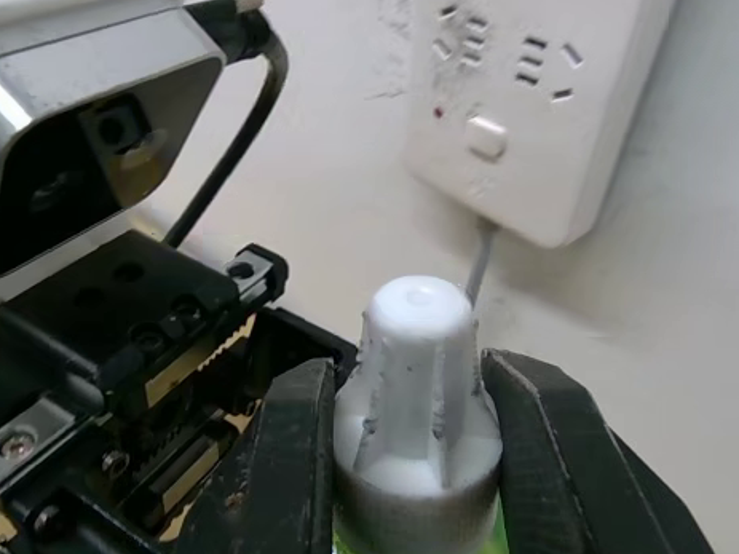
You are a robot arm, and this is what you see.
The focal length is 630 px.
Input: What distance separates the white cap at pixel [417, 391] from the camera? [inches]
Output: 3.1 inches
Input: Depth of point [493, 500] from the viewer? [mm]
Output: 88 millimeters
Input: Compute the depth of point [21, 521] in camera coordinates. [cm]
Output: 9.9 centimeters
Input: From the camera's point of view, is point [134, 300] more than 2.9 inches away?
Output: Yes
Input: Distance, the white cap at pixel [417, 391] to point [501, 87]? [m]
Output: 0.173 meters
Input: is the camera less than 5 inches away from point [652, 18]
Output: No
